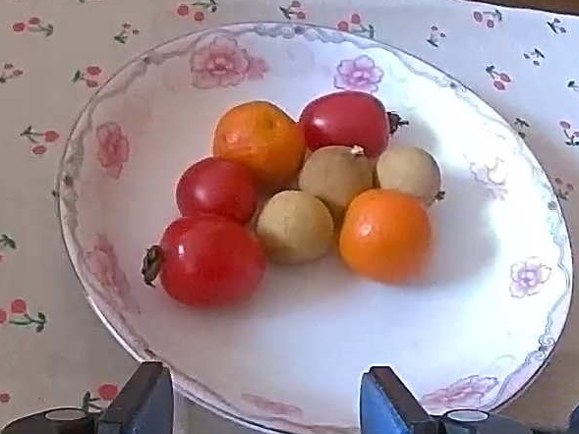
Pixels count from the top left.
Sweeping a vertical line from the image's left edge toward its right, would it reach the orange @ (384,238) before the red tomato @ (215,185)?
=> no
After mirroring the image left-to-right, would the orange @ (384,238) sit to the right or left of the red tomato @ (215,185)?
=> left
